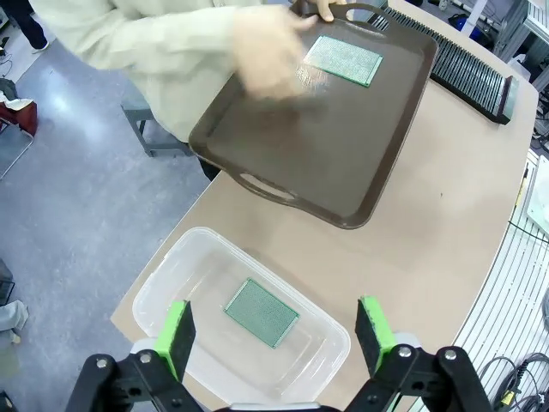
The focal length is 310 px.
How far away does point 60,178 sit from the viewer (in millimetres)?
1589

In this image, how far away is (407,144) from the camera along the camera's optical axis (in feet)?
2.060

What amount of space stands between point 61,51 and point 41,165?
3.665 ft

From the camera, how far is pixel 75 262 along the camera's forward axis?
1443 mm

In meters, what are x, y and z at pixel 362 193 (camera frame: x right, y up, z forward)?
(0.128, 0.023, 0.445)

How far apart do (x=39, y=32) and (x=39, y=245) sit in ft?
6.174

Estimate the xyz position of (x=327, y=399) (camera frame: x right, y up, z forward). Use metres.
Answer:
(0.096, -0.354, 0.497)

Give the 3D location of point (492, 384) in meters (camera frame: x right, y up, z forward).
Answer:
(0.585, -0.473, 0.586)

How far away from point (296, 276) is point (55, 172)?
5.914 feet

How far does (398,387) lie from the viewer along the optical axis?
8.1 cm

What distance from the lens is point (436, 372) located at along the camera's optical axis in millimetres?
86

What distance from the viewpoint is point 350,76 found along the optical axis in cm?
48.5

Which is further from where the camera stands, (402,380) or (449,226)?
(449,226)

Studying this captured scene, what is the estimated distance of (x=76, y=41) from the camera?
1.194 feet

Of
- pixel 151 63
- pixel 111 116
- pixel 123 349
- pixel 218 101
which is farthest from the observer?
pixel 111 116

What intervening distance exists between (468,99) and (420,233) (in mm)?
388

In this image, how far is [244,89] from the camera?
512 mm

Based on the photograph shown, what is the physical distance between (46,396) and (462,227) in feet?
7.087

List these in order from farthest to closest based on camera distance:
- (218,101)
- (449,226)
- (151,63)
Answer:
(449,226) > (218,101) > (151,63)

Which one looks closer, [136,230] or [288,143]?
[288,143]

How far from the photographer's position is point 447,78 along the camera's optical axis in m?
0.655

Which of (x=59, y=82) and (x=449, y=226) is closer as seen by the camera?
(x=449, y=226)

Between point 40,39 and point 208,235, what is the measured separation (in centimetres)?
282.2
